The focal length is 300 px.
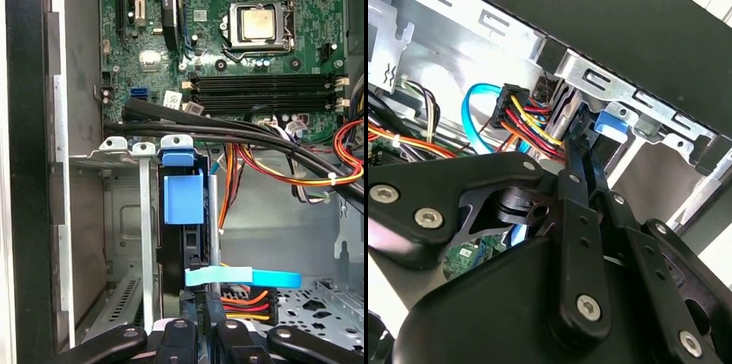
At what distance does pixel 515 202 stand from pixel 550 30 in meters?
0.066

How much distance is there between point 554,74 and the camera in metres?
0.126

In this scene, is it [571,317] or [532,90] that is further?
[532,90]

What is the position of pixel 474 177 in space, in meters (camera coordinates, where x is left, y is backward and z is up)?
(0.023, -0.092, 0.002)

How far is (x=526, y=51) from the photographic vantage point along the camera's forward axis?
12.3 cm

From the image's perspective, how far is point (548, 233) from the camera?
9.5 cm

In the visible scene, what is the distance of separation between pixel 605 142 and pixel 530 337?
0.118 meters

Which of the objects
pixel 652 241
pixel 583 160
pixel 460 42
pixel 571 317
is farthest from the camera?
pixel 460 42

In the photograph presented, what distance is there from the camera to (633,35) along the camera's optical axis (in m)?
0.114

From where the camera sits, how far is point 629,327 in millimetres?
73

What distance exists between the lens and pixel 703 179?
0.156 meters

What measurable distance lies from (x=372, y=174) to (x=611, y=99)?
98 mm

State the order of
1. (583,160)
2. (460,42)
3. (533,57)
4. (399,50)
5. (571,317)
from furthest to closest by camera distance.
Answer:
(460,42)
(399,50)
(583,160)
(533,57)
(571,317)

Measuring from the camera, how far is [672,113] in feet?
0.440

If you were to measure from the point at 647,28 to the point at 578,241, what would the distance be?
86mm

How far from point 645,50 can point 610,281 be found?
0.291 ft

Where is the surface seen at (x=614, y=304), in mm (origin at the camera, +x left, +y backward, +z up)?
(-17, -77, -32)

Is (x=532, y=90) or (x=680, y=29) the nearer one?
(x=680, y=29)

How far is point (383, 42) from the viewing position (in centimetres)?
22.0

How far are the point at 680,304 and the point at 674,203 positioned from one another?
11.2cm

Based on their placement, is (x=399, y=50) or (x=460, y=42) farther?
(x=460, y=42)

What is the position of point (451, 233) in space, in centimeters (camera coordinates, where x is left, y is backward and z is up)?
(2.3, -7.1, -1.2)

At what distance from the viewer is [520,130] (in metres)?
0.162
